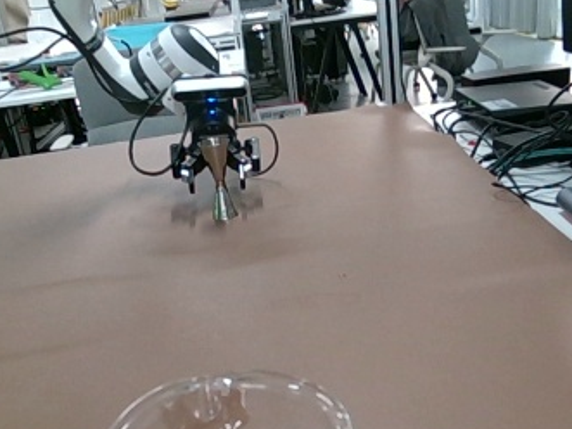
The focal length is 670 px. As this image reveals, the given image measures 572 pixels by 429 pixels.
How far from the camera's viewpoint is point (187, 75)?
105.7 cm

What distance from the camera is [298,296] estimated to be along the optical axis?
29.55 inches

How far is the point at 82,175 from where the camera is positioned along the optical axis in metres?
1.359

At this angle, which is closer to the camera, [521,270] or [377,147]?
[521,270]

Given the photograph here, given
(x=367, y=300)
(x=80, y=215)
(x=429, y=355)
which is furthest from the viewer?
(x=80, y=215)

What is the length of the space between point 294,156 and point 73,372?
720 millimetres

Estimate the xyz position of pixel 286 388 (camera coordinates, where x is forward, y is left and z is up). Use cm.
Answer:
(15.8, 0.0, -4.2)

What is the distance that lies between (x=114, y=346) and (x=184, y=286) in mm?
139

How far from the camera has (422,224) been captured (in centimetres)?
90.3

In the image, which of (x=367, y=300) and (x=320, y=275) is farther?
(x=320, y=275)

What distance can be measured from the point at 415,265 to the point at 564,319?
19.4cm

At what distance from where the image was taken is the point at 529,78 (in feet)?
4.955

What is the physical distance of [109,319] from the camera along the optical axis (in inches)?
29.56

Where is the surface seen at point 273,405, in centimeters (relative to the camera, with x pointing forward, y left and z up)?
(15.8, 0.3, -4.6)

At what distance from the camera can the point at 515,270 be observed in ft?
2.427

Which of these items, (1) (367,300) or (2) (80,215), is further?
(2) (80,215)

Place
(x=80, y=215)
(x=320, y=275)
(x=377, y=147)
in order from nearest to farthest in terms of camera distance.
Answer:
(x=320, y=275), (x=80, y=215), (x=377, y=147)

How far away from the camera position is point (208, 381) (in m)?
0.161

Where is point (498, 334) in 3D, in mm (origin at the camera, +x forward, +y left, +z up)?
(626, -201, -114)

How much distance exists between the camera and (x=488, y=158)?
44.70 inches

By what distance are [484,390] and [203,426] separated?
444mm

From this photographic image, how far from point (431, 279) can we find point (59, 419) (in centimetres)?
41.4

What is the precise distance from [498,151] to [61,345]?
0.777 metres
